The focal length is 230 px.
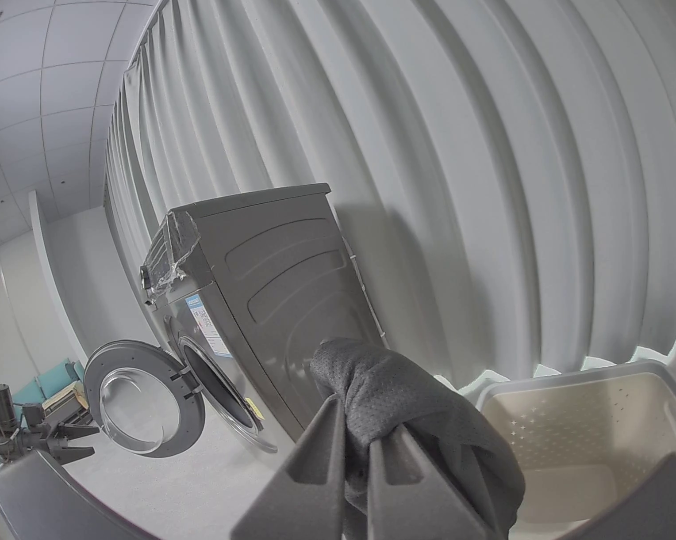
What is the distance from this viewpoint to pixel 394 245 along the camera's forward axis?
0.75 metres

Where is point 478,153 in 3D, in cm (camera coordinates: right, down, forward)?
(34.8, -29.7, 47.9)

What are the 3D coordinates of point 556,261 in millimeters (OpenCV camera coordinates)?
(597, -26, 472)

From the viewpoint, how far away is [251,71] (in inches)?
27.87

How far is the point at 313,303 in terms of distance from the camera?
468 mm

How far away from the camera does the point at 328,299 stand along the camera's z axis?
507mm

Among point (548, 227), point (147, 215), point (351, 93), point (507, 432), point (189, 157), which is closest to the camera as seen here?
point (507, 432)

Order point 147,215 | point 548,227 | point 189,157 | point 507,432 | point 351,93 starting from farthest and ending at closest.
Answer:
point 147,215, point 189,157, point 351,93, point 548,227, point 507,432

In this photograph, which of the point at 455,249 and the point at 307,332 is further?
the point at 455,249

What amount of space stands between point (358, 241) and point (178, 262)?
54.4 centimetres

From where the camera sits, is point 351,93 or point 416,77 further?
point 351,93

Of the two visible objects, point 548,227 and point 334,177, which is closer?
point 548,227

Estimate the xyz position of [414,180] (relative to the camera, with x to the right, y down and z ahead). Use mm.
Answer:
(212, -250, 598)

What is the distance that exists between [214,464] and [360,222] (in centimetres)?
121.2

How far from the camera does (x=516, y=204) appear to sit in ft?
1.60

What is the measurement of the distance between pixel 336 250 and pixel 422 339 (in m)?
0.51

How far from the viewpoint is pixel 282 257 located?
432 millimetres

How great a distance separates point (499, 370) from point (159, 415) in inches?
47.91

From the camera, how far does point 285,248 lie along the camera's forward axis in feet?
1.45

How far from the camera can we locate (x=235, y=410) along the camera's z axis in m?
0.61

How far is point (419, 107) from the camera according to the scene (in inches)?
22.44

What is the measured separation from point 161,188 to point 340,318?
1.53m

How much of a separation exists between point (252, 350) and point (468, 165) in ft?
2.15
